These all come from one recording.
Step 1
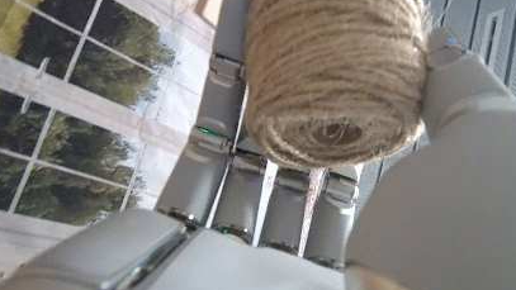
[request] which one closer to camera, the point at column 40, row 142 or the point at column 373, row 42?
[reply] The point at column 373, row 42.
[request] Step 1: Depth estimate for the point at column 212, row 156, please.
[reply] 10.8 cm.
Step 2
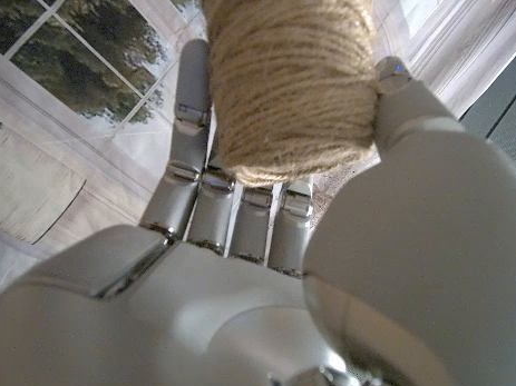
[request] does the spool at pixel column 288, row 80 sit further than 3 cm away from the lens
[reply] Yep.
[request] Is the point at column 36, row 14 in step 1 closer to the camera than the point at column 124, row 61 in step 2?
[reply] Nope.
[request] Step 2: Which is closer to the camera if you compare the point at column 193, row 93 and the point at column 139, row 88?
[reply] The point at column 193, row 93.
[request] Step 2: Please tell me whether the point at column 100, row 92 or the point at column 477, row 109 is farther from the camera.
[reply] The point at column 477, row 109.
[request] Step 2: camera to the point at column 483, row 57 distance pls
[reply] 59.0 cm.
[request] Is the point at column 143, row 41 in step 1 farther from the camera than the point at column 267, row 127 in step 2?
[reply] Yep.
